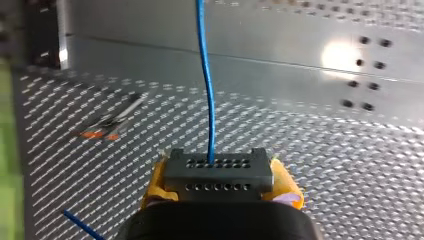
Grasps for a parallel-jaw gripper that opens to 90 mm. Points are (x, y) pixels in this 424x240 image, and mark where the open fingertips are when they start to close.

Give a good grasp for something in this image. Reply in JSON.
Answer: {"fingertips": [[81, 125], [132, 127]]}

